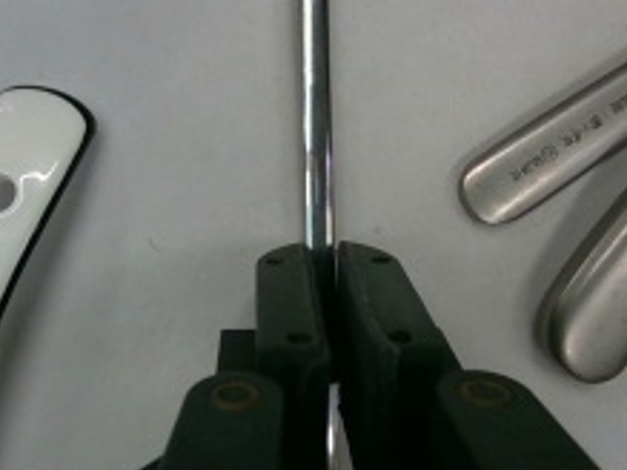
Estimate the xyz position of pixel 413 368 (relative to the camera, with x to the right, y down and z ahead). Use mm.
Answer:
(10, 14, 66)

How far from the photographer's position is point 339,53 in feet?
0.367

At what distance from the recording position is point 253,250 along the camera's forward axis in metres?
0.110

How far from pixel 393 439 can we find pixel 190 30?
0.256ft

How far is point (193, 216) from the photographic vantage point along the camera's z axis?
0.355ft

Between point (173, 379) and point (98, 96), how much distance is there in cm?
5.1

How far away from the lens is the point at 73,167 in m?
0.102

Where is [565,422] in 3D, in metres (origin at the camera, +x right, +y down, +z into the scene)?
(0.046, 0.034, 0.115)

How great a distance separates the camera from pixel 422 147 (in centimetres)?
11.3

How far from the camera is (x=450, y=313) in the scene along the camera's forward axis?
0.371ft

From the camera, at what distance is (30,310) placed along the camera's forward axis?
105mm

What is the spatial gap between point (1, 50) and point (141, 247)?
0.138 feet

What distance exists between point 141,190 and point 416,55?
0.054 meters

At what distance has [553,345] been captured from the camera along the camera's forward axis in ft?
0.370

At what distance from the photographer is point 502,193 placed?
0.372ft

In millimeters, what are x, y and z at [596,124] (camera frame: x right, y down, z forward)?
(51, -20, 116)
